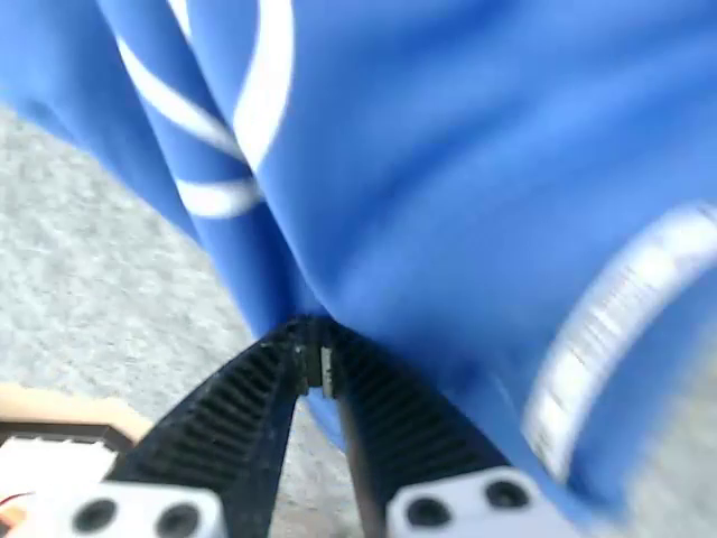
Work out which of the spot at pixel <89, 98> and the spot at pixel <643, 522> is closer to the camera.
The spot at pixel <89, 98>
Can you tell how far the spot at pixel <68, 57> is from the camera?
Roughly 11.1 centimeters
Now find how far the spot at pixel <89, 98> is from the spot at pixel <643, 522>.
Roughly 22.8 centimeters
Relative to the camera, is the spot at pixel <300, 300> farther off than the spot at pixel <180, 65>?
Yes
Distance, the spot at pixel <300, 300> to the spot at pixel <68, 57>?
Roughly 7.8 centimeters
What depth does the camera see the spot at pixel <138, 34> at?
Roughly 10.4 centimeters
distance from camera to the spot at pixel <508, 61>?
Roughly 9.4 centimeters
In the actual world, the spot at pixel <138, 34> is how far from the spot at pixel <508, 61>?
Roughly 7.4 centimeters
